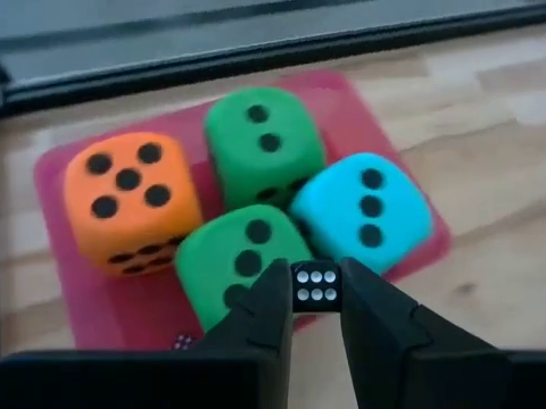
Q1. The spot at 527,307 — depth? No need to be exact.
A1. 0.31 m

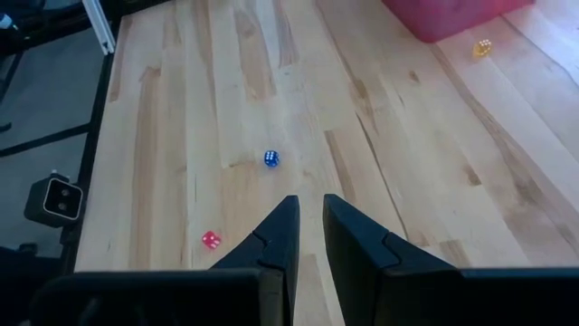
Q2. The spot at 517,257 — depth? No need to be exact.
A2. 0.25 m

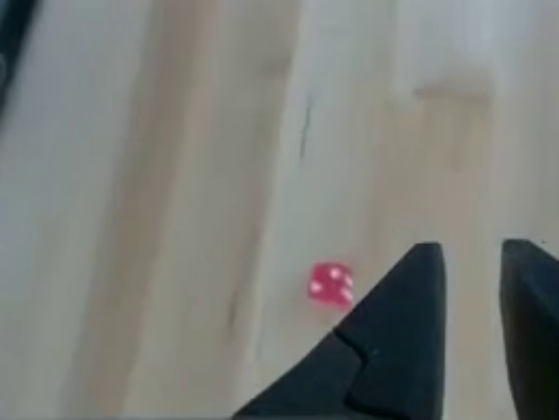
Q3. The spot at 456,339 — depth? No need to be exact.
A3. 0.25 m

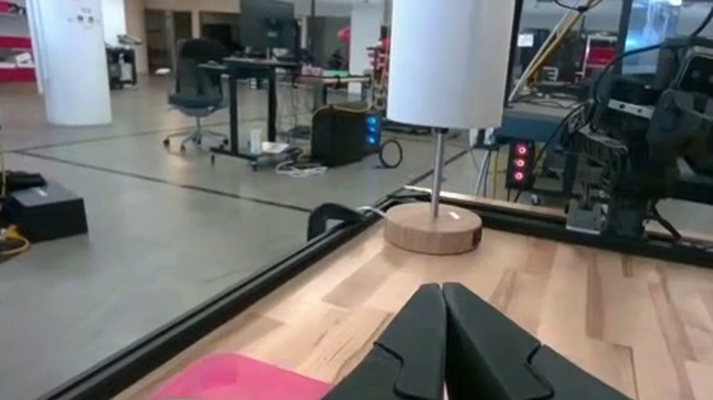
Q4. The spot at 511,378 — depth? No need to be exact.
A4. 0.06 m

